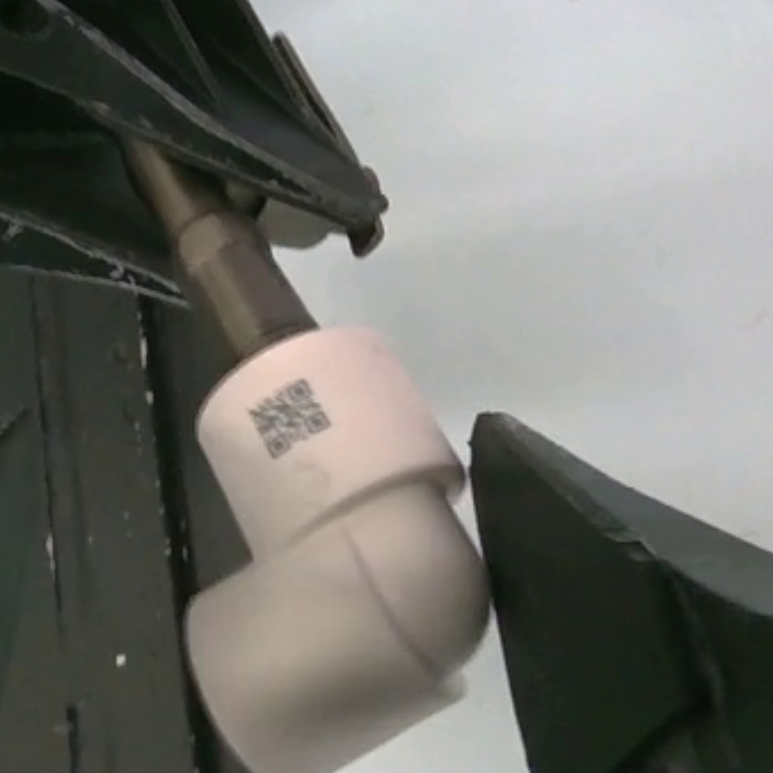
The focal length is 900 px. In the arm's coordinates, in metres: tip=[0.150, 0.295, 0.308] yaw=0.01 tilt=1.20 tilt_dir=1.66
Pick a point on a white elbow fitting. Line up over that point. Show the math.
White elbow fitting: pixel (341, 636)
Where the gripper would land: (256, 429)
Offset right in the image ≈ 0.015 m
Offset up in the image ≈ -0.033 m
Image right, in the arm's axes = (cos(yaw), sin(yaw)) = (cos(0.01), sin(0.01)) = (1.000, 0.010)
Image up, in the arm's axes = (-sin(yaw), cos(yaw)) = (-0.010, 1.000)
Move = offset right × image right + offset up × image up = 0.015 × (1.000, 0.010) + (-0.033) × (-0.010, 1.000) = (0.015, -0.033) m
Goal = tip + move = (0.150, 0.295) + (0.015, -0.033) = (0.165, 0.262) m
Length of the move = √(0.015² + (-0.033)²) = 0.036 m
Lined up before the move (within 0.02 m)? 0.036 ≥ 0.02, so no
